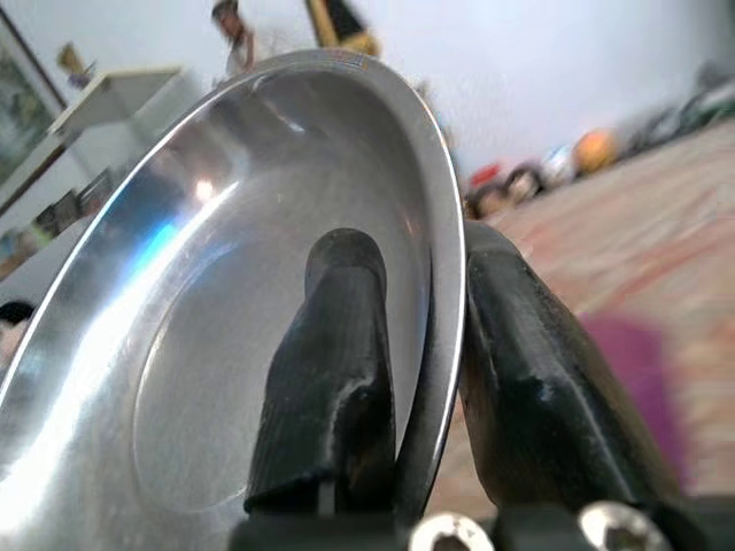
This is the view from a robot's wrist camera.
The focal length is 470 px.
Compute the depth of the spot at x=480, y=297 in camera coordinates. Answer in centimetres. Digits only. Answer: 7.1
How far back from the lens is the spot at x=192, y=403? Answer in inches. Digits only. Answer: 6.5
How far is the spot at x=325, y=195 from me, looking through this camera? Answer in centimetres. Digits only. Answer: 15.5
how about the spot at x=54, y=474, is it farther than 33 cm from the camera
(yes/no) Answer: No
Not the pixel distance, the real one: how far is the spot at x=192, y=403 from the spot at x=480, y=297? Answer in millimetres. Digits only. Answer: 131
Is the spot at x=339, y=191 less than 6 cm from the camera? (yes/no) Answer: No
